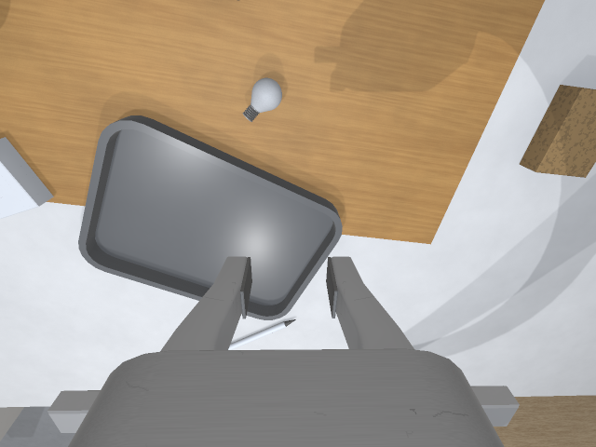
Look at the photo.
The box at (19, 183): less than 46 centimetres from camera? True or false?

True

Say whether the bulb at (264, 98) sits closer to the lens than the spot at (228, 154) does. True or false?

True

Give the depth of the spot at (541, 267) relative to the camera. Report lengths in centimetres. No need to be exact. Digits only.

42

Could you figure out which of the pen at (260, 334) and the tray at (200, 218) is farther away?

pen

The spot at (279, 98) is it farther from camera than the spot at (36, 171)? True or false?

False

